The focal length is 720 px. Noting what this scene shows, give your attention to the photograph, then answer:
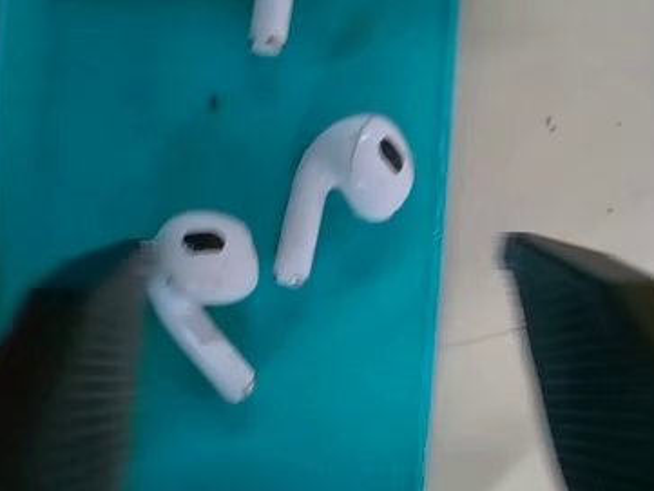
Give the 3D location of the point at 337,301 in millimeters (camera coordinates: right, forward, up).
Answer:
(2, 139, -11)

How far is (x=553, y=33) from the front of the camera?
0.145m

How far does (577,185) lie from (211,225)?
77 millimetres

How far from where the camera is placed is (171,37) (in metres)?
0.125

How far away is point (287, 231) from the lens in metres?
0.131

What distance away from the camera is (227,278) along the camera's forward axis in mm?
123

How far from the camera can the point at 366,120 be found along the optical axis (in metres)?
0.130

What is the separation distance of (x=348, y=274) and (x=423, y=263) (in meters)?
0.015

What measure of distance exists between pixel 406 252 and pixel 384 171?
0.75 inches

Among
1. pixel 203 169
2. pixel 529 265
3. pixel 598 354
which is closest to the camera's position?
pixel 598 354

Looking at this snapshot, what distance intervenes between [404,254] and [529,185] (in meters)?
0.031

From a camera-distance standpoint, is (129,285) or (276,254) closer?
(129,285)

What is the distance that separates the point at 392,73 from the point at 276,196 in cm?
3.3

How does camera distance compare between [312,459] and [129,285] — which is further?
[312,459]

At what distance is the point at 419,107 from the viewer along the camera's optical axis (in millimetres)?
139

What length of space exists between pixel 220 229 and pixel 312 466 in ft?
0.166

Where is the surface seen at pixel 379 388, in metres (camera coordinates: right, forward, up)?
(0.010, 0.143, -0.028)

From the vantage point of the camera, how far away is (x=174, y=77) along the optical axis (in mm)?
126

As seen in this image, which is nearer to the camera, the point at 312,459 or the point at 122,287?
the point at 122,287

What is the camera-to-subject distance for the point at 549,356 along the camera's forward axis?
0.092 meters

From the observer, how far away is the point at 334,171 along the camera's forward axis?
0.130 meters

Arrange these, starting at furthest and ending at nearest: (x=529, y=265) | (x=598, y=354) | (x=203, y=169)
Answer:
(x=203, y=169) → (x=529, y=265) → (x=598, y=354)

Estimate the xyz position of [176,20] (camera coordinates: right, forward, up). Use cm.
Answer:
(-2.7, 12.4, 4.0)
